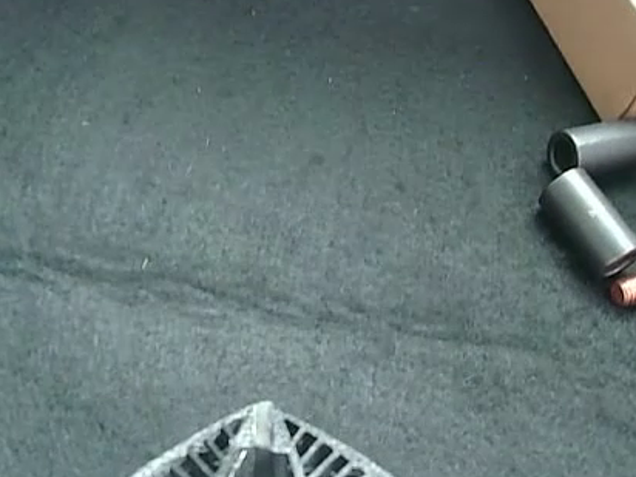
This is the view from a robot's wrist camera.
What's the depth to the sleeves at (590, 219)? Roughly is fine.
About 21 cm.
